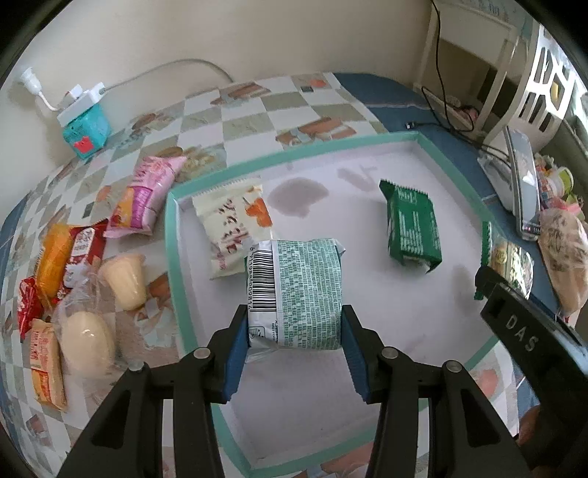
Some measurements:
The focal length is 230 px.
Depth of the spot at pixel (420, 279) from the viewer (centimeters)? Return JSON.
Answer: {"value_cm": 17.0}
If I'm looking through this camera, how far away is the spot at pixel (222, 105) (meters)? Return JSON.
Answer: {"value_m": 0.303}
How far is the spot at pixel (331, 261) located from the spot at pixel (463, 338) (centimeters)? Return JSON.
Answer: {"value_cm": 14.6}
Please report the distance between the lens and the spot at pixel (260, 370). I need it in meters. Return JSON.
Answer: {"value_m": 0.141}
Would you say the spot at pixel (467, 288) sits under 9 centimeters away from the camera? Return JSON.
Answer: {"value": false}
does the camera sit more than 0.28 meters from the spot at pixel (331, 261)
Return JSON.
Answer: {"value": false}
